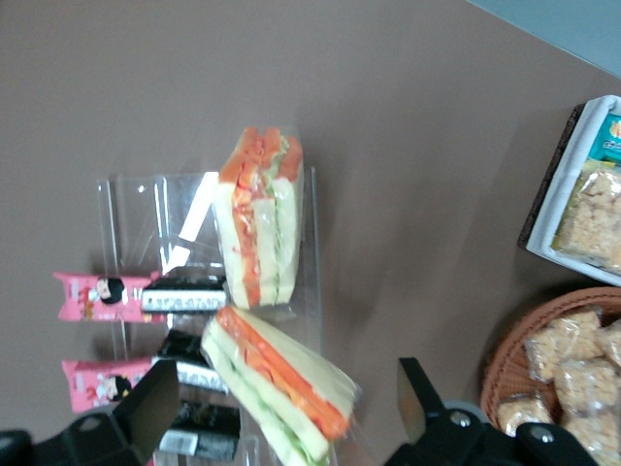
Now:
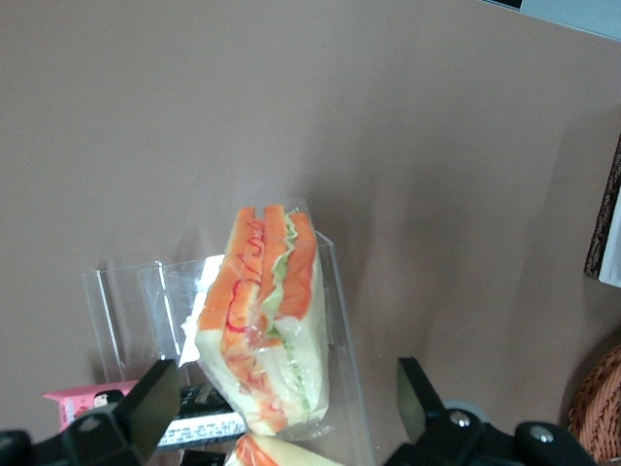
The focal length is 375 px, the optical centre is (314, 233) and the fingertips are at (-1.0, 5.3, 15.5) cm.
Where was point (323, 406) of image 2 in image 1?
[289, 282]
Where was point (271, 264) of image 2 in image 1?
[269, 158]
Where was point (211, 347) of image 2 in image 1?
[222, 196]
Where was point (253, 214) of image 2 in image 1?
[256, 131]
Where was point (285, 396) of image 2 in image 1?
[265, 261]
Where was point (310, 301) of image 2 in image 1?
[296, 177]
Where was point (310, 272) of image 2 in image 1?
[297, 166]
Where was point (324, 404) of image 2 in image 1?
[290, 280]
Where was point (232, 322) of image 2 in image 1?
[241, 183]
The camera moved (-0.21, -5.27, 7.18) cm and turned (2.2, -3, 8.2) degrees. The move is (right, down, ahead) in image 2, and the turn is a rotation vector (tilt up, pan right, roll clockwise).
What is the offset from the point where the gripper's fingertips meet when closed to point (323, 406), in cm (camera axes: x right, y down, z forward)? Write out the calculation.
In image 1: (289, 282)
Lens distortion: small
Corrected for the turn = (289, 282) rotated by (-2.2, 3, -8.2) degrees = (317, 298)
Parallax in y = 298 − 406 = -108 px
Pixels from centre = 298 − 233 = 65 px
Depth = (focal length × move down − pixels from centre × move ahead) / parallax = (375 × (-5.27) − 65 × 7.18) / (-108) = (-1976.25 − 466.7) / (-108) = -2442.95 / (-108) = 22.6 cm
Right of the camera = (x − centre x) × depth / focal length = (323 − 314) × 22.6 / 375 = 0.5 cm
Down from the camera = (y − centre y) × depth / focal length = (406 − 233) × 22.6 / 375 = 10.4 cm
Offset = (right, down, depth) − fingertips = (0.5, 10.4, 22.6) − (-1.0, 5.3, 15.5) = (1.5, 5.1, 7.1) cm
Would closing now pinch that exact spot? no
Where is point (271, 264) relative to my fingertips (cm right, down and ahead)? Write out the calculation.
In image 1: (269, 158)
Lens distortion: small
Corrected for the turn = (269, 158) rotated by (-2.2, 3, -8.2) degrees = (280, 179)
Parallax in y = 179 − 264 = -85 px
Pixels from centre = 179 − 233 = -54 px
Depth = (focal length × move down − pixels from centre × move ahead) / parallax = (375 × (-5.27) − (-54) × 7.18) / (-85) = (-1976.25 − (-387.72)) / (-85) = -1588.53 / (-85) = 18.7 cm
Right of the camera = (x − centre x) × depth / focal length = (271 − 314) × 18.7 / 375 = -2.1 cm
Down from the camera = (y − centre y) × depth / focal length = (264 − 233) × 18.7 / 375 = 1.5 cm
Offset = (right, down, depth) − fingertips = (-2.1, 1.5, 18.7) − (-1.0, 5.3, 15.5) = (-1.1, -3.8, 3.2) cm
Would closing now pinch that exact spot? no
